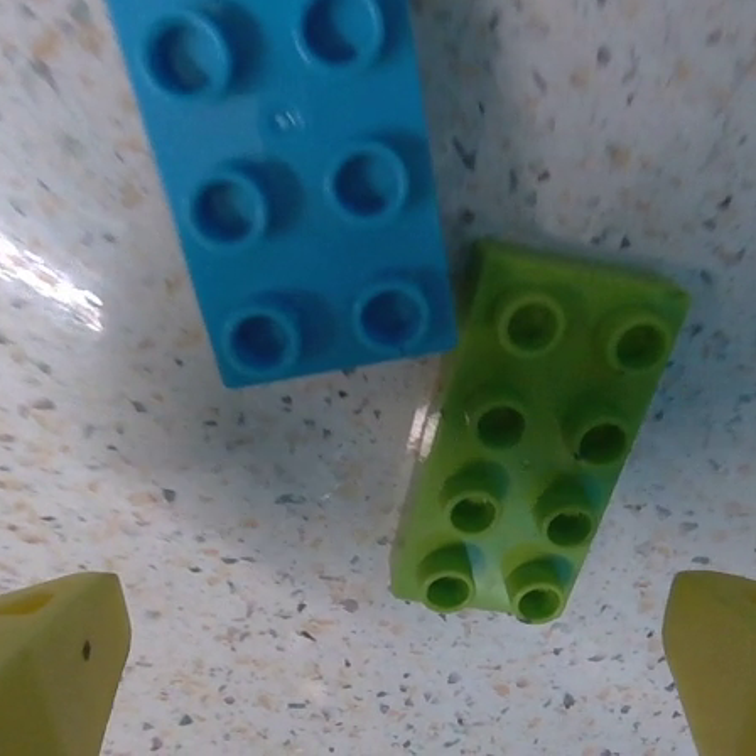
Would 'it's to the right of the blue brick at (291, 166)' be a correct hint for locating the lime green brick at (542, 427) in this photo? Yes.
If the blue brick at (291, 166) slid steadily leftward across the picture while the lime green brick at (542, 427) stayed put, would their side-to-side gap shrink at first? No.
